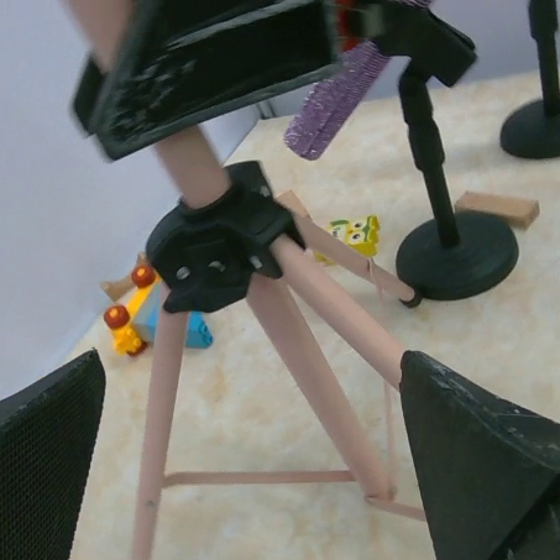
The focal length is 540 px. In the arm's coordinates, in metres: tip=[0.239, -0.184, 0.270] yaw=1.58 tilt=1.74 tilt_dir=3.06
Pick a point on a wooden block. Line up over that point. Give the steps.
Wooden block: at (518, 209)
Spot straight below the gripper: below the picture
Offset right in the picture: about 0.155 m
Offset up in the picture: about 0.338 m
Picture right, in the arm's axes = (cos(yaw), sin(yaw)) = (cos(1.58), sin(1.58)) = (-0.009, 1.000)
Picture up, in the arm's axes = (-sin(yaw), cos(yaw)) = (-1.000, -0.009)
Move = offset right * picture right + offset up * picture up = 0.155 * (-0.009, 1.000) + 0.338 * (-1.000, -0.009) = (-0.339, 0.152) m
New position = tip + move = (0.239, -0.184) + (-0.339, 0.152) = (-0.100, -0.032) m
Distance to move = sqrt((-0.339)^2 + 0.152^2) = 0.372 m
Lined up before the move (within 0.02 m)? 0.372 >= 0.02, so no
